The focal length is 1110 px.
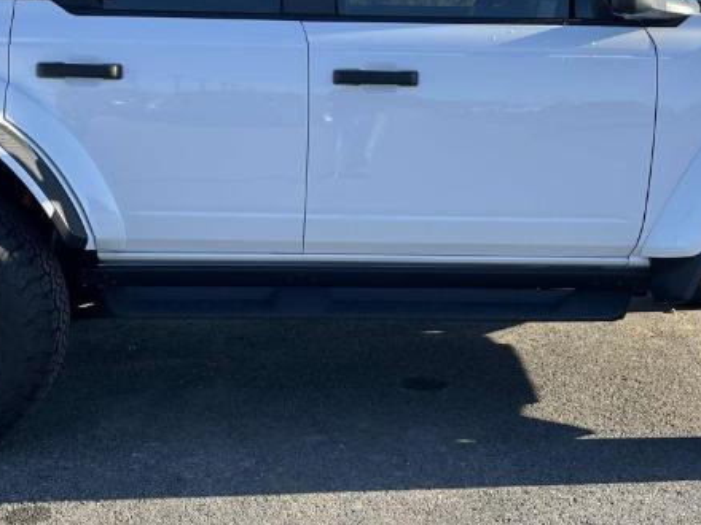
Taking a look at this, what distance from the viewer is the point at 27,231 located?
3.72 meters

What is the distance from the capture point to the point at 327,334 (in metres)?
5.12

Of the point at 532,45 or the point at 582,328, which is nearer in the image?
the point at 532,45

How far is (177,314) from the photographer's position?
3777 mm

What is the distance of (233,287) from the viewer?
3877mm

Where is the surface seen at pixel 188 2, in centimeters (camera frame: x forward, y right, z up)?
(366, -54, 87)

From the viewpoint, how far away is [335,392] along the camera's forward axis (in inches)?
175

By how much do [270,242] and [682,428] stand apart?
1673mm

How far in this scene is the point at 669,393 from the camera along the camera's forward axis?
4427 millimetres

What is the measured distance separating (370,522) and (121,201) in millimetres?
1328

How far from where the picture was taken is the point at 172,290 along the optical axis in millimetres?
3879

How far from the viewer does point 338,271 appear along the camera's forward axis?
3821 millimetres

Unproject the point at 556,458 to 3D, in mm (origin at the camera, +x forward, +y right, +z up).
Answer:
(3813, 705, -669)

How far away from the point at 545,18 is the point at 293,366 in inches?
73.4

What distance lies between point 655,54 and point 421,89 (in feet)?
2.56

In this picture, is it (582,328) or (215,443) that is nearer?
(215,443)

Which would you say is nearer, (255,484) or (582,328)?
(255,484)

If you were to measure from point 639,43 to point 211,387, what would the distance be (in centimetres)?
212

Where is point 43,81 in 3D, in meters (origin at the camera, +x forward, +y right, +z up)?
(3.59, -1.00, 0.59)

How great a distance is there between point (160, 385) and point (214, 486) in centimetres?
97

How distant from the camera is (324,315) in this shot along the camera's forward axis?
12.4ft
